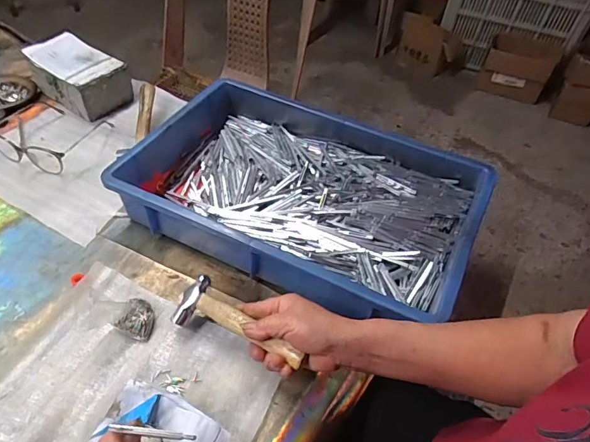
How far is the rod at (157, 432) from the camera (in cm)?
29.4
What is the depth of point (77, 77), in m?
0.70
